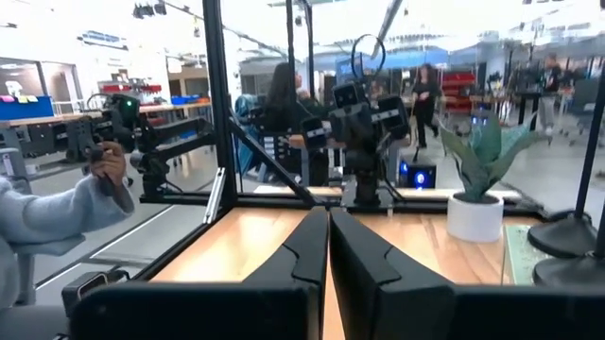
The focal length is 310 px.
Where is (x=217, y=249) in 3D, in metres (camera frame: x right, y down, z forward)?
(-0.161, 0.158, 0.592)

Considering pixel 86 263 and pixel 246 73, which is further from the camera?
pixel 246 73

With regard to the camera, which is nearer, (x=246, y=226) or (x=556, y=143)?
(x=246, y=226)

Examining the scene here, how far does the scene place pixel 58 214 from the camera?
551 millimetres

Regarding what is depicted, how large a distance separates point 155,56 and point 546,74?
598.1 cm

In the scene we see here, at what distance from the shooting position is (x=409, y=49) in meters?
4.68

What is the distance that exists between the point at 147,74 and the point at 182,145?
467.3 cm

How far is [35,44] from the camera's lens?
3902 millimetres

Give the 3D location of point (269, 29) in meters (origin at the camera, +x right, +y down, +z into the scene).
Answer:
(-0.461, -2.029, 4.499)

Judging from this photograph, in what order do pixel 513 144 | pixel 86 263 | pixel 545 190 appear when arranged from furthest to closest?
pixel 545 190 > pixel 86 263 > pixel 513 144

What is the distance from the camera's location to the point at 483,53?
457.0 centimetres

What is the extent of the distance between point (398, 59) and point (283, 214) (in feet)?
15.23

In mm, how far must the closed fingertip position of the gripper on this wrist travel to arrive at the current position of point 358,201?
662

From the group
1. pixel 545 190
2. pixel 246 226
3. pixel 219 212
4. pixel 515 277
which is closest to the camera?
pixel 515 277

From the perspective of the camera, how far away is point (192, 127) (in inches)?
34.96

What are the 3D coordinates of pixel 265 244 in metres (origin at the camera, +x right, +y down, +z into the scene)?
(-0.072, 0.151, 0.609)

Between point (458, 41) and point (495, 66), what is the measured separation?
683mm

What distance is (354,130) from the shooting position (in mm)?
566

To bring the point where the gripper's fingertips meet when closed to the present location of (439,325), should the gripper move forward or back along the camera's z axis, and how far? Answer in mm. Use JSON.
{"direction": "back", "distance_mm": 72}

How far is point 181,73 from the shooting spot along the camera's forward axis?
499.8 centimetres

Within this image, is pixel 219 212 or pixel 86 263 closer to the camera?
pixel 219 212

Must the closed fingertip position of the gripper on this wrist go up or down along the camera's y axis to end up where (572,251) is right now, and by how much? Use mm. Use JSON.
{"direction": "down", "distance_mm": 53}

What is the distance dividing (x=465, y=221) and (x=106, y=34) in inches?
210.40

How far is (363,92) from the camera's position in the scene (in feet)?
1.96

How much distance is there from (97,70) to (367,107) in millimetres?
5041

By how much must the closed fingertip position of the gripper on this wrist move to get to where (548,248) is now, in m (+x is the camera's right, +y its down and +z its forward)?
(0.211, 0.054, 0.163)

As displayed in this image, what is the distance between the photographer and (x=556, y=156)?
14.318 ft
